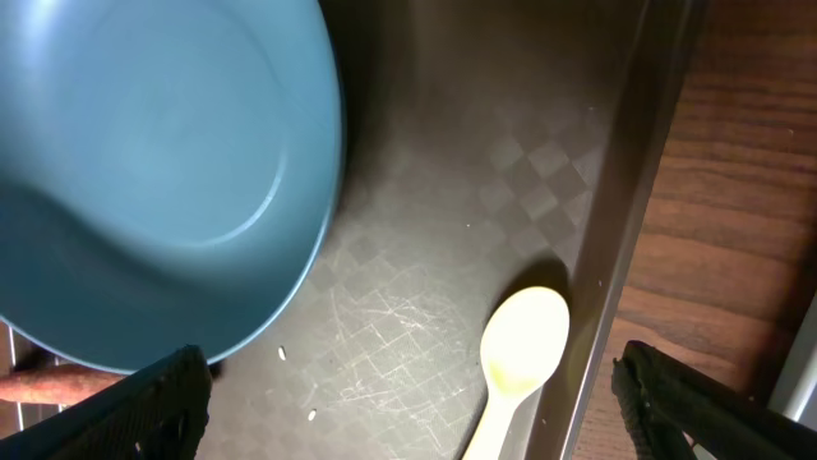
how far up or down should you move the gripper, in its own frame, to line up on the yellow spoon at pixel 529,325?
3.5 centimeters down.
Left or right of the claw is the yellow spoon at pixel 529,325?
Right.
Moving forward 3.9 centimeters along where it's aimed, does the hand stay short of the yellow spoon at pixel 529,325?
Yes.
